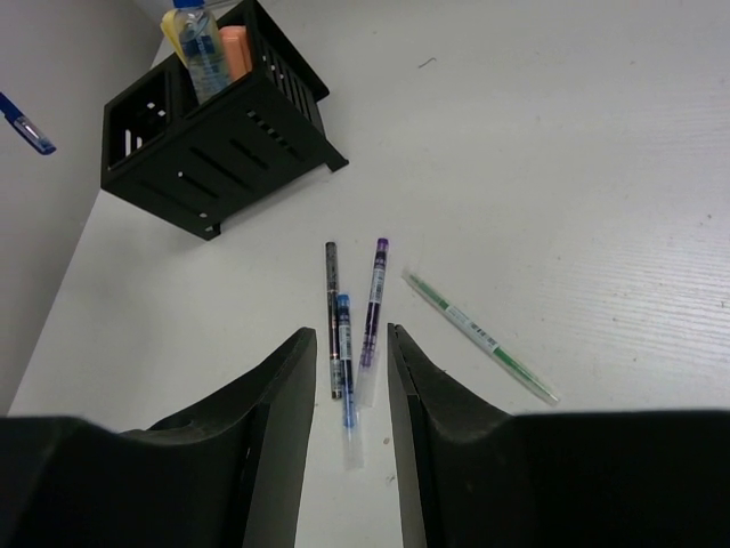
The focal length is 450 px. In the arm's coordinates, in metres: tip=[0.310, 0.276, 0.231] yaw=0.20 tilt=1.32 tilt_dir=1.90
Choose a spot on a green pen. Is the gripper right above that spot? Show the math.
Green pen: pixel (477, 336)
Where the gripper would land: (494, 408)
Error right in the picture ≈ -0.005 m
Error up in the picture ≈ 0.051 m
Picture right, in the arm's axes = (cos(yaw), sin(yaw)) = (cos(0.20), sin(0.20)) = (0.980, 0.199)
Picture up, in the arm's axes = (-sin(yaw), cos(yaw)) = (-0.199, 0.980)
Move = error right · picture right + error up · picture up = -0.005 · (0.980, 0.199) + 0.051 · (-0.199, 0.980) = (-0.015, 0.049) m
Target = tip + move = (0.310, 0.276) + (-0.015, 0.049) = (0.295, 0.325) m
Distance to move = √((-0.015)² + 0.049²) = 0.051 m
Lined up (within 0.02 m)? 0.051 ≥ 0.02, so no
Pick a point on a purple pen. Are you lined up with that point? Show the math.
Purple pen: pixel (366, 377)
Where the gripper would land: (494, 408)
Error right in the picture ≈ -0.099 m
Error up in the picture ≈ 0.031 m
Picture right, in the arm's axes = (cos(yaw), sin(yaw)) = (cos(0.20), sin(0.20)) = (0.980, 0.199)
Picture up, in the arm's axes = (-sin(yaw), cos(yaw)) = (-0.199, 0.980)
Move = error right · picture right + error up · picture up = -0.099 · (0.980, 0.199) + 0.031 · (-0.199, 0.980) = (-0.103, 0.011) m
Target = tip + move = (0.310, 0.276) + (-0.103, 0.011) = (0.207, 0.287) m
Distance to move = √((-0.103)² + 0.011²) = 0.104 m
Lined up (within 0.02 m)? 0.104 ≥ 0.02, so no
